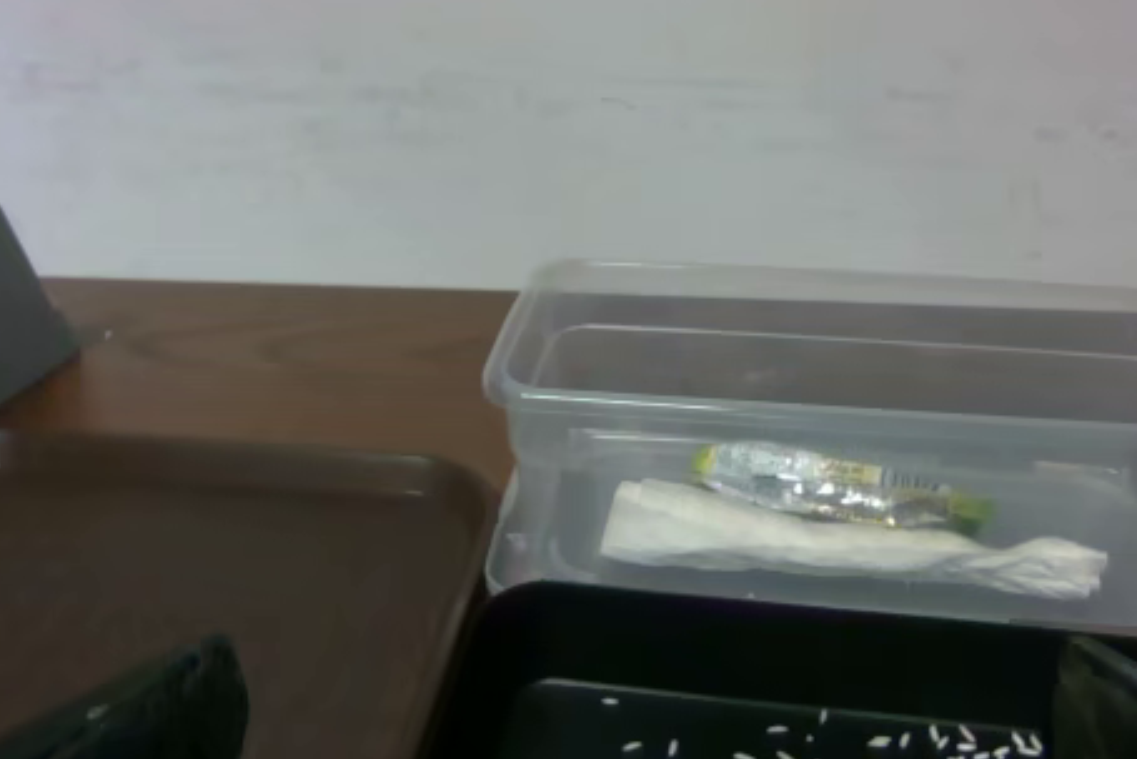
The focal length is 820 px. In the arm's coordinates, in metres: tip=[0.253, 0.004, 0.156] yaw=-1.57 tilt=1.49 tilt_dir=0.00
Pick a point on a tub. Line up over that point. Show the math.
Tub: pixel (892, 374)
Going straight down, the gripper lands: below the image
Offset right in the image: about 0.126 m
Offset up in the image: about 0.296 m
Image right, in the arm's axes = (cos(yaw), sin(yaw)) = (cos(-1.57), sin(-1.57)) = (0.001, -1.000)
Image up, in the arm's axes = (-sin(yaw), cos(yaw)) = (1.000, 0.001)
Move = offset right * image right + offset up * image up = 0.126 * (0.001, -1.000) + 0.296 * (1.000, 0.001) = (0.296, -0.126) m
New position = tip + move = (0.253, 0.004) + (0.296, -0.126) = (0.549, -0.122) m
Length of the move = sqrt(0.296^2 + (-0.126)^2) = 0.322 m
Lined up before moving (within 0.02 m)? 0.322 >= 0.02, so no
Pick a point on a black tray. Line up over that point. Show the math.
Black tray: pixel (589, 712)
Going straight down, the gripper lands: below the image
Offset right in the image: about -0.018 m
Offset up in the image: about 0.134 m
Image right, in the arm's axes = (cos(yaw), sin(yaw)) = (cos(-1.57), sin(-1.57)) = (0.001, -1.000)
Image up, in the arm's axes = (-sin(yaw), cos(yaw)) = (1.000, 0.001)
Move = offset right * image right + offset up * image up = -0.018 * (0.001, -1.000) + 0.134 * (1.000, 0.001) = (0.134, 0.018) m
New position = tip + move = (0.253, 0.004) + (0.134, 0.018) = (0.387, 0.022) m
Length of the move = sqrt(0.134^2 + 0.018^2) = 0.135 m
Lined up before moving (within 0.02 m)? 0.135 >= 0.02, so no
